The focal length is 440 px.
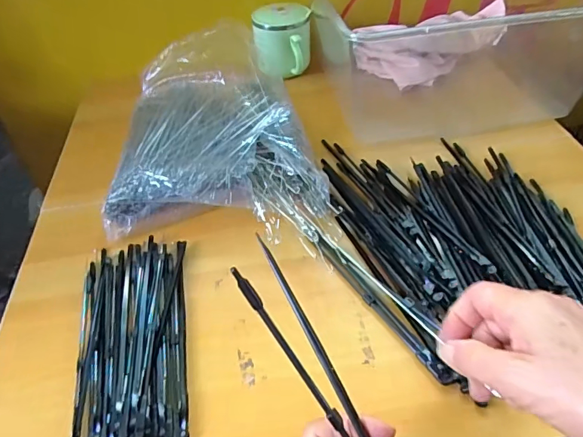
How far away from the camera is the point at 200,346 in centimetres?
34.3

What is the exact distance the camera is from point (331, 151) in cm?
49.9

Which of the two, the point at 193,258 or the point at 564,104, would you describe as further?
the point at 564,104

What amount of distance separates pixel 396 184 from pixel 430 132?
10.6cm

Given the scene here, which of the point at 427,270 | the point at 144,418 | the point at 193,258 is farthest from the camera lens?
the point at 193,258

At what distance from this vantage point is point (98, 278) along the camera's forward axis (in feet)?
1.284

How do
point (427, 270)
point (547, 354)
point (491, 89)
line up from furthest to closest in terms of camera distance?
point (491, 89) > point (427, 270) > point (547, 354)

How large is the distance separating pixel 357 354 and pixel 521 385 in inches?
5.29

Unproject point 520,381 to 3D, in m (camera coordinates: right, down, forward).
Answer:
(0.112, 0.079, 0.214)

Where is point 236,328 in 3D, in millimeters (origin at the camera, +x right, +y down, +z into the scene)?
(-44, 89, 353)

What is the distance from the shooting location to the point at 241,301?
14.59 inches

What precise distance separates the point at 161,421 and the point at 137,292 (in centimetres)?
11.5

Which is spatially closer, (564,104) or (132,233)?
(132,233)

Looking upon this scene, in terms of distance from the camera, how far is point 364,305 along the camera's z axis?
36.1cm

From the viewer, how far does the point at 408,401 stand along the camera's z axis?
0.307 meters

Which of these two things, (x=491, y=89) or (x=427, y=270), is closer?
(x=427, y=270)

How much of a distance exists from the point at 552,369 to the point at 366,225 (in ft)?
0.705

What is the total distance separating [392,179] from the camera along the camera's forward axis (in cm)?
45.8

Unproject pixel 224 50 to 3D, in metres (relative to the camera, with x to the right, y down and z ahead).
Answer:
(-0.078, -0.198, 0.517)

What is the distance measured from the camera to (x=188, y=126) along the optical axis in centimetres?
47.2

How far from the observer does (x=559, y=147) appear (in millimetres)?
479

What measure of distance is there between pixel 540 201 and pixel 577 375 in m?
0.265

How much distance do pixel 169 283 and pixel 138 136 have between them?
6.99 inches
